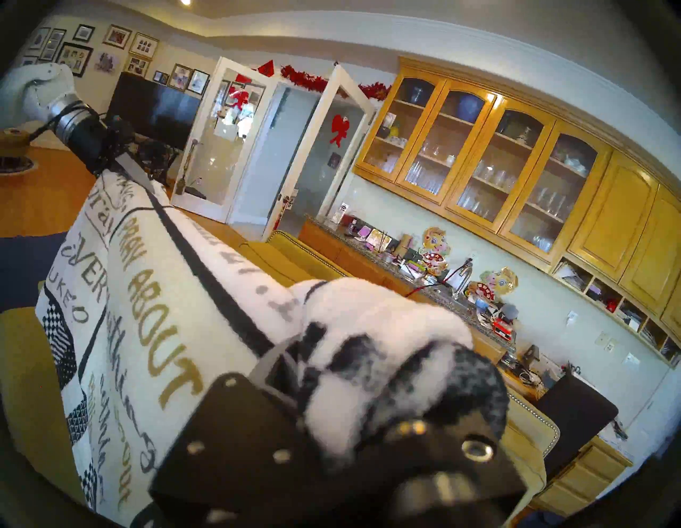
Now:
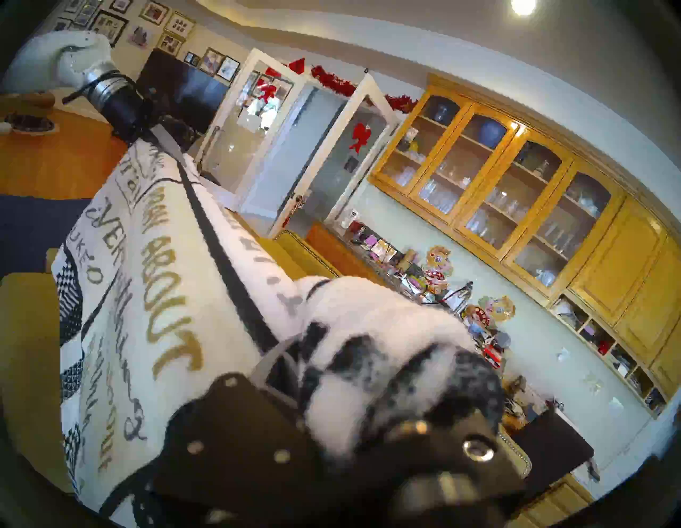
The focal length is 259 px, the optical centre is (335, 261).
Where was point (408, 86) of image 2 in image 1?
[380, 73]
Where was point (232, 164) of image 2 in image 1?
[215, 176]
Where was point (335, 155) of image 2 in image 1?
[316, 151]
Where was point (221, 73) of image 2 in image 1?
[192, 87]
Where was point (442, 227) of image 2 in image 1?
[434, 207]
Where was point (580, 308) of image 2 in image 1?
[582, 269]
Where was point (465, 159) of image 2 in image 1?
[447, 137]
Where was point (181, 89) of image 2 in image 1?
[154, 109]
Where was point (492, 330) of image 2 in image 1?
[497, 304]
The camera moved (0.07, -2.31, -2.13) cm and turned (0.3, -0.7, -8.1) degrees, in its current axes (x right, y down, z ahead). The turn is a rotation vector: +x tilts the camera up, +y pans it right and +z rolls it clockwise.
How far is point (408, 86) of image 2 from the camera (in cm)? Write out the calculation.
Match in image 1: (380, 73)
Lens distortion: too large to triangulate
Depth by eye ≈ 241.2 cm
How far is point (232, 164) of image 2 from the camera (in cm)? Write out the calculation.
Match in image 1: (215, 176)
Lens distortion: small
Corrected for the turn = (215, 176) rotated by (-0.3, 0.7, 8.1) degrees = (232, 162)
Parallax in y = 162 - 164 = -2 px, too small to triangulate
Depth by eye ≈ 347.5 cm
